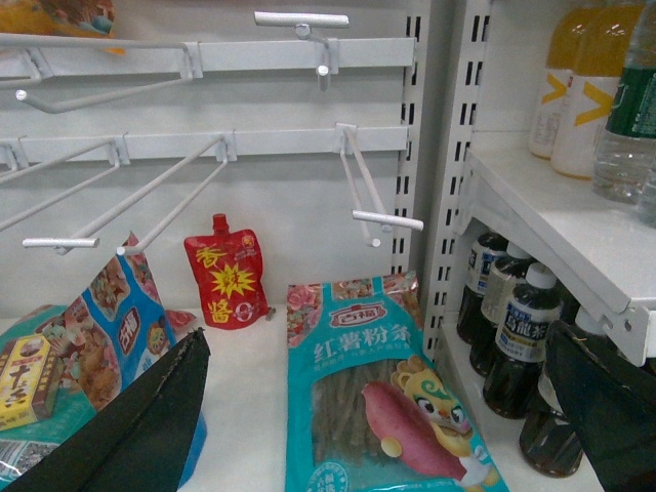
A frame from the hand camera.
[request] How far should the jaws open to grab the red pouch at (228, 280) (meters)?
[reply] Probably around 0.093 meters.
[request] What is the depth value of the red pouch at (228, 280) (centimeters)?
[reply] Somewhere near 57.2 centimeters.
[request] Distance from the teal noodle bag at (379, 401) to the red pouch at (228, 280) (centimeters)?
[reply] That's roughly 27.1 centimeters.
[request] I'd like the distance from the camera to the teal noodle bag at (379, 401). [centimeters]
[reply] The teal noodle bag at (379, 401) sits about 42.5 centimeters away.
